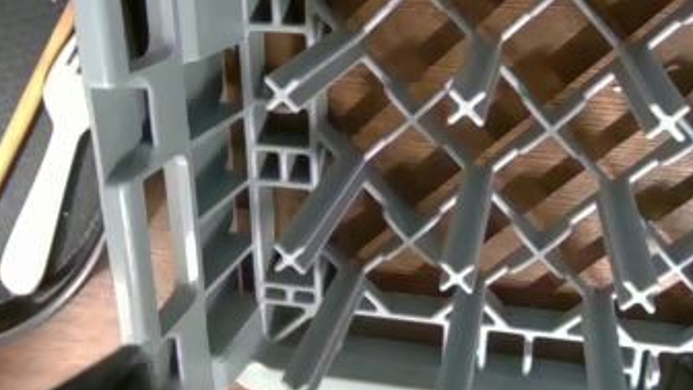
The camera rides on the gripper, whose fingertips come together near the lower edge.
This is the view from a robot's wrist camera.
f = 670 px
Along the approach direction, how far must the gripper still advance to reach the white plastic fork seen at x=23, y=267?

Measured along the approach axis, the fingertips are short of the white plastic fork seen at x=23, y=267 by 21.1cm.

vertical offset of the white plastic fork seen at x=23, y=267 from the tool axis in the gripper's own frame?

The up/down move of the end effector in its own frame that lines it up with the white plastic fork seen at x=23, y=267 is 13.0cm down.

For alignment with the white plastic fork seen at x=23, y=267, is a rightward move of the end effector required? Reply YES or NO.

NO

